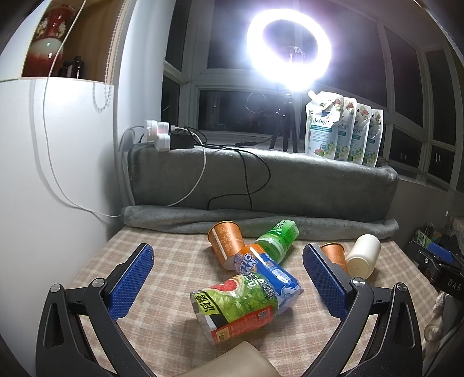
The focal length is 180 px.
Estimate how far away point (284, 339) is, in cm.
17.9
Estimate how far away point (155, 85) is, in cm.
56.9
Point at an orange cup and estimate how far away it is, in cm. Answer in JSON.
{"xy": [224, 236], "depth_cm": 33.0}
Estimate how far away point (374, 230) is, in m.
0.374
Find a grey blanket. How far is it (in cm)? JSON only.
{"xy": [155, 217], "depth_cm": 41.0}
